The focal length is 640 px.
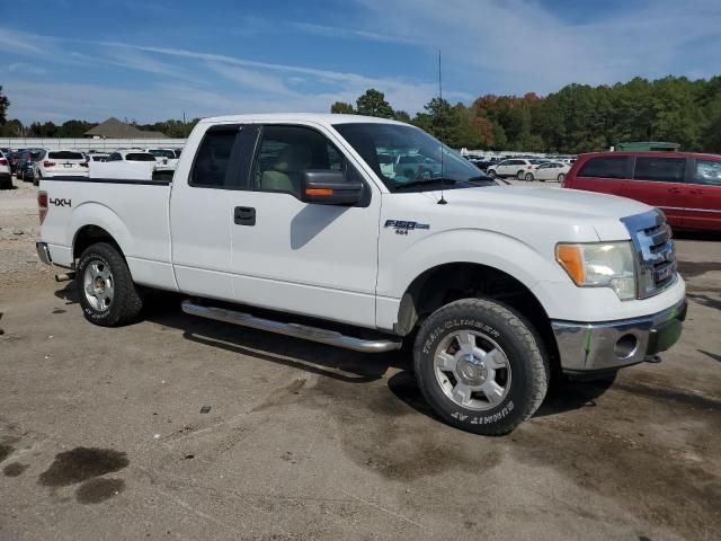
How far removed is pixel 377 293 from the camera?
4254 mm

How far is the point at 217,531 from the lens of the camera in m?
2.99

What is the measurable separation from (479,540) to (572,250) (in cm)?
159

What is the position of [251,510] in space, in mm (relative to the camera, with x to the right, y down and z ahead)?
(-535, 1178, 3166)

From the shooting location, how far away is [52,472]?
3.51m

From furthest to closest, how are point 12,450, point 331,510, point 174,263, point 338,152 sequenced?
point 174,263 > point 338,152 > point 12,450 > point 331,510

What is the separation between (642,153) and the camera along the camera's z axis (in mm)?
12688

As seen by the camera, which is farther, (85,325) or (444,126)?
(85,325)

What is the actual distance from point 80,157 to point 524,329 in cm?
2825

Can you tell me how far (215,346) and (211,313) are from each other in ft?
1.99

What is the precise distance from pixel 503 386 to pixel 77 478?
2.46m

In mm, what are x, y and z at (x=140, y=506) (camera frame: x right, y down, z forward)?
(-1093, 1172, 3193)

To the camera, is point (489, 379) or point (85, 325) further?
point (85, 325)

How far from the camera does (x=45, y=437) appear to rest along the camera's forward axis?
12.9 feet

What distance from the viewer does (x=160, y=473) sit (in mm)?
3510

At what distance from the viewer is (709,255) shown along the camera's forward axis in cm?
1085

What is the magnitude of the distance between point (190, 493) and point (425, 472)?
1246mm

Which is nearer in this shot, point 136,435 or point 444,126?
point 136,435

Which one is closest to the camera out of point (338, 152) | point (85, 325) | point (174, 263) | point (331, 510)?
point (331, 510)

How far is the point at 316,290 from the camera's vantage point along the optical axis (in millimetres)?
4535

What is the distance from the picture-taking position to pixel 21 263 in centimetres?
983

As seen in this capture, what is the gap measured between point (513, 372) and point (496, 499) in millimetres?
773

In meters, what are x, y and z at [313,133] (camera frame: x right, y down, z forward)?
(-0.34, -1.01, 4.74)
